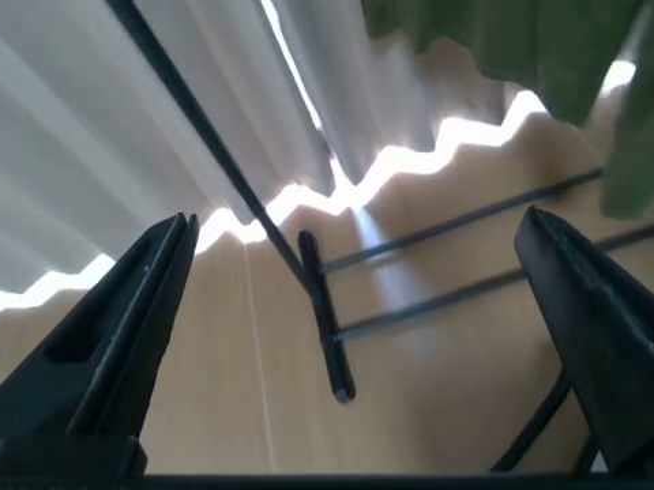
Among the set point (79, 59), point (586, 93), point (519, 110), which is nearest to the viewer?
point (586, 93)

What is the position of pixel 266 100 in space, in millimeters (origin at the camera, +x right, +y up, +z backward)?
(-109, 260, -786)

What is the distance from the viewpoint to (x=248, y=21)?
0.67m

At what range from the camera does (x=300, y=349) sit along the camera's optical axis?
2.867ft

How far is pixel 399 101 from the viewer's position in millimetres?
839

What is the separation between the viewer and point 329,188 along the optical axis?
3.237ft

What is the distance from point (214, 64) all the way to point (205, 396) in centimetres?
63.2

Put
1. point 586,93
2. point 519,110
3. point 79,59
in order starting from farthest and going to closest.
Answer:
1. point 519,110
2. point 79,59
3. point 586,93

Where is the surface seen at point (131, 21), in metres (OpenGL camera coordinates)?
(-0.185, 0.212, -0.412)

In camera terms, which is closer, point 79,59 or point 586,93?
point 586,93

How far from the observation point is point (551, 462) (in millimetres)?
655

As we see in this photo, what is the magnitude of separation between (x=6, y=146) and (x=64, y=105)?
0.518 feet

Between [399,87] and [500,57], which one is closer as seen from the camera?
[500,57]

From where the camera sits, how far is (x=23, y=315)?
1171 millimetres

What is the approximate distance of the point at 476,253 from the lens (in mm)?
854

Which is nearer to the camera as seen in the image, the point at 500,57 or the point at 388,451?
the point at 500,57

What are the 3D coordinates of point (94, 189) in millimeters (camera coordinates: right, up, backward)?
(-474, 113, -891)

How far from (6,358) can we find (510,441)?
1.20 meters

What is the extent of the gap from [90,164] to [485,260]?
77.4cm

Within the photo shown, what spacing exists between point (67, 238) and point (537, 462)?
1.03 meters

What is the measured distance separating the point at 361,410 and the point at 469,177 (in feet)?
1.72

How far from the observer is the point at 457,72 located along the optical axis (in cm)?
82.8

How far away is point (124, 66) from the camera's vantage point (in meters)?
0.69
